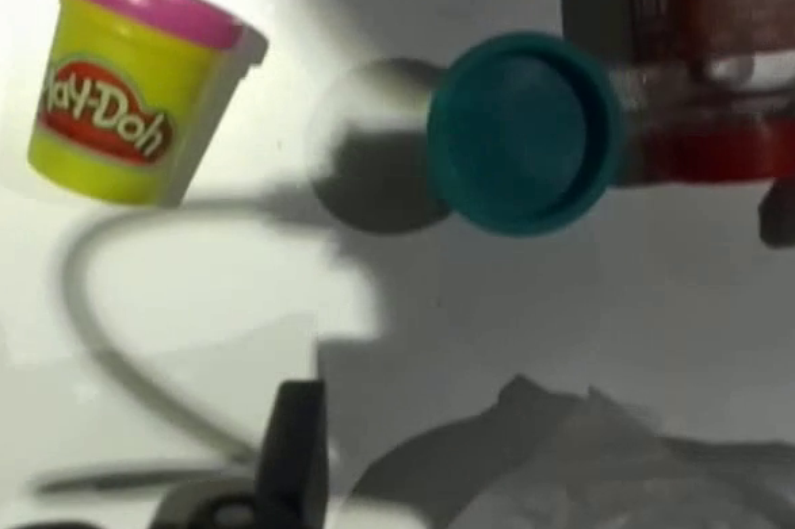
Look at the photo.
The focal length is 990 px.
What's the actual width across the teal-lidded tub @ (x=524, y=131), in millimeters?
49 millimeters

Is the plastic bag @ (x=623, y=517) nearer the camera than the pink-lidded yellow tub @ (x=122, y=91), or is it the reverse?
the pink-lidded yellow tub

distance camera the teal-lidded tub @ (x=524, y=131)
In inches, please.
10.0 inches

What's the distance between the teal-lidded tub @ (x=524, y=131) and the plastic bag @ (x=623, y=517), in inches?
4.9 inches

